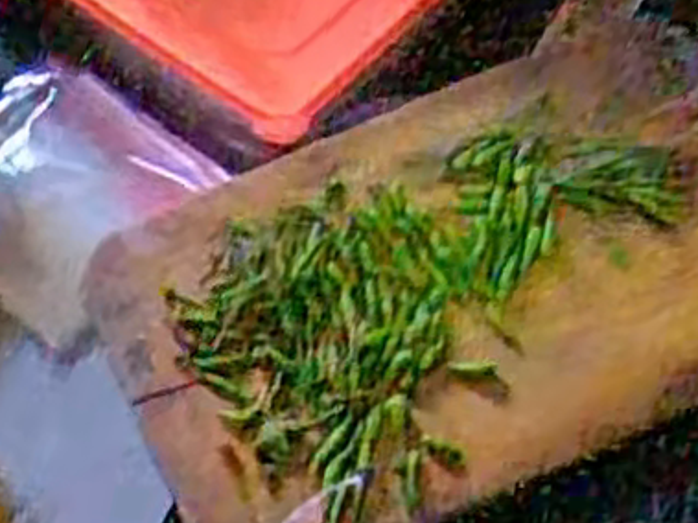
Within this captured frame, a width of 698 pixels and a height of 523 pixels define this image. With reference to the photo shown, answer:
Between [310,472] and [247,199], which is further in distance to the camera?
[247,199]

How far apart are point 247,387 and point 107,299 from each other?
68 millimetres

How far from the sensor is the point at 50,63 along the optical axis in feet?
2.315

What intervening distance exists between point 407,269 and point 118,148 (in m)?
0.223

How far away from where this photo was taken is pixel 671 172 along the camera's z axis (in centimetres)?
58.2

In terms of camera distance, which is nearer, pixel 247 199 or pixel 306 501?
pixel 306 501

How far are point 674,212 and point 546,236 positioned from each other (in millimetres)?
56

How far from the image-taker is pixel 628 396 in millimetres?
541

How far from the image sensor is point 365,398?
20.94 inches

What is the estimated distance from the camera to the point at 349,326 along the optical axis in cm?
54.3

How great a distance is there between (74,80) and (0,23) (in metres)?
0.048

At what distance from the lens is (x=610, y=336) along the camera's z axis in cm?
55.1

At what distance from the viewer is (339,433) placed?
526mm

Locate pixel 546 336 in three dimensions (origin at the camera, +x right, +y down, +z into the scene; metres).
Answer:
(0.080, 0.031, 0.550)

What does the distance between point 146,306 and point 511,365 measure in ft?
0.491

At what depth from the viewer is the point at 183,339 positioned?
53.8 cm

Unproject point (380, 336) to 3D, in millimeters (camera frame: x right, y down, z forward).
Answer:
(13, 30, 542)

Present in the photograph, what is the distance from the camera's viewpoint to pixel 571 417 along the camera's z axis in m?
0.537

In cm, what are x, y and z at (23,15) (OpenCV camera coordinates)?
(-16.6, -12.5, 68.3)
